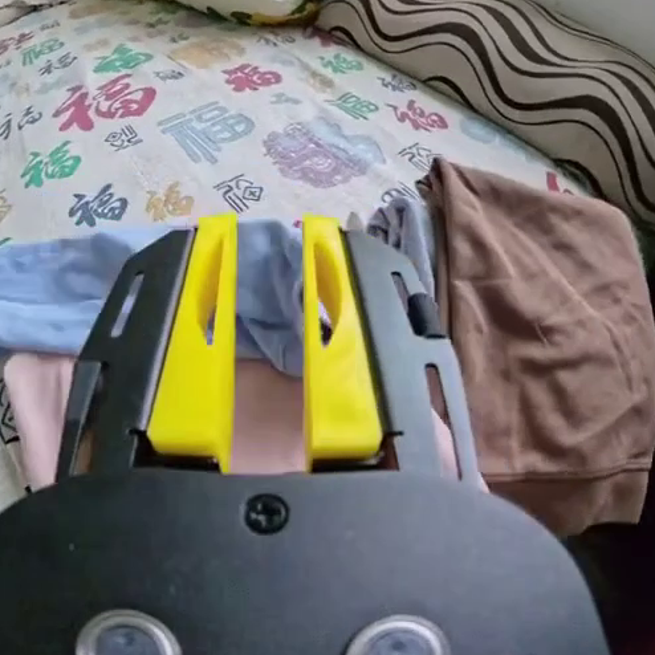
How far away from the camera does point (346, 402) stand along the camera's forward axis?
7.2cm

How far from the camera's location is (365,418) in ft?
0.232

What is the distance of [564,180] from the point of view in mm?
692

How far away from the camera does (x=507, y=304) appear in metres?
0.375

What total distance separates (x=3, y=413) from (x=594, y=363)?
656 millimetres

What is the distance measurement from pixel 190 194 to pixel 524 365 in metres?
0.501

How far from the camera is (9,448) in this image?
321mm

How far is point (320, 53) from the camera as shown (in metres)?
0.817

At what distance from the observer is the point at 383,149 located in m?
0.639

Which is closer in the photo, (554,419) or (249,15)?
(554,419)

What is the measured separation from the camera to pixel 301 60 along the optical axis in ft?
2.577

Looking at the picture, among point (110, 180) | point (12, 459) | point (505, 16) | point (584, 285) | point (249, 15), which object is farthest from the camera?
point (249, 15)

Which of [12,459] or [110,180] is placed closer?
[12,459]

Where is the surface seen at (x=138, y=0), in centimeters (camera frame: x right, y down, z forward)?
(-73.0, -125.5, 94.5)

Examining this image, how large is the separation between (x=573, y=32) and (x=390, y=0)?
1.650ft

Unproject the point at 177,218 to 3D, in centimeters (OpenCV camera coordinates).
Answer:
(-21.4, -14.9, 48.2)

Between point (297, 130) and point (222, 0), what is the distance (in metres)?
0.653

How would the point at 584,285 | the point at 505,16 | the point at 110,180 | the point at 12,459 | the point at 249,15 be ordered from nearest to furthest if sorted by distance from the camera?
the point at 12,459, the point at 584,285, the point at 110,180, the point at 505,16, the point at 249,15

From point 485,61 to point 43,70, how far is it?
118.3 centimetres

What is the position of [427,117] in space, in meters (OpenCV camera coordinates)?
(0.239, -0.450, 0.728)

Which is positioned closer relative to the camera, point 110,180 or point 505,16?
point 110,180

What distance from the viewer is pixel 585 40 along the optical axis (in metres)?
0.614

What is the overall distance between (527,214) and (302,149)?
15.33 inches
